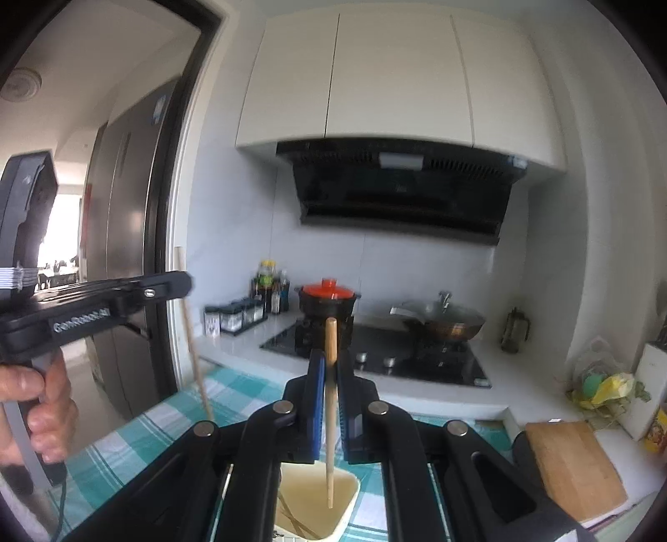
Work out how far point column 355, row 353 is from the camera's viewpoint. In mm, please. Just the number.
840
closer to camera: point column 191, row 239 or point column 213, row 296?
point column 191, row 239
Depth to point column 368, row 415, please. In mm, please. Just the number.
76
Depth estimate for point column 149, row 106, please. In mm, please. Just the number.
684
